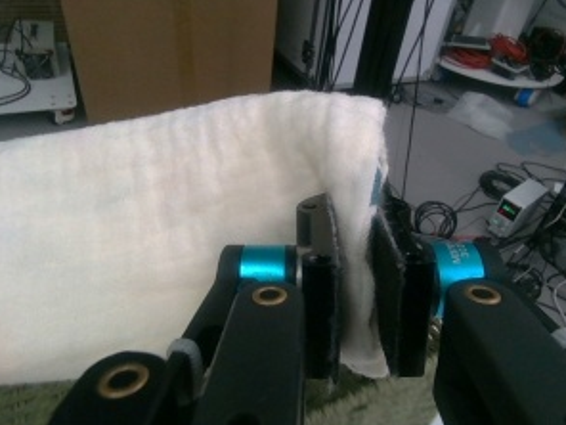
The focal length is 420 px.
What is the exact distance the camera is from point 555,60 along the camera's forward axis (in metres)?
2.519

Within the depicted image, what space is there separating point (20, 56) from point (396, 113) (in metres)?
1.698

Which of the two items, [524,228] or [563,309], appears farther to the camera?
[524,228]

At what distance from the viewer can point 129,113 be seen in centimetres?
168.2

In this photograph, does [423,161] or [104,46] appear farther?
[423,161]

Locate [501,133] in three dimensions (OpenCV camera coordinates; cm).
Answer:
(115.4, -41.8, 212.2)

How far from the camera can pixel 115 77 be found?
1569 mm

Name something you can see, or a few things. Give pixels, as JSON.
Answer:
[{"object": "cloth", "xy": [121, 265]}]

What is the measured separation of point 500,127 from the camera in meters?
2.158

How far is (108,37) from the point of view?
57.94 inches

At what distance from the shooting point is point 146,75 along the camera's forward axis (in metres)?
1.615

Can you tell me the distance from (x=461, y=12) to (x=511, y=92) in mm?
594

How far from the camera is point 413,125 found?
2.089 metres

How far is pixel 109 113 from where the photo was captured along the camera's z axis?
5.402 ft

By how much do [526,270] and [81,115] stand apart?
1744 mm

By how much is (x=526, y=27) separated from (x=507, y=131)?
3.856 ft

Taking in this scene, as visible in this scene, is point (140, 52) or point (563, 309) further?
point (140, 52)

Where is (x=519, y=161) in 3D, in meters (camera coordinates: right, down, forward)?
(1.139, -0.244, 1.935)
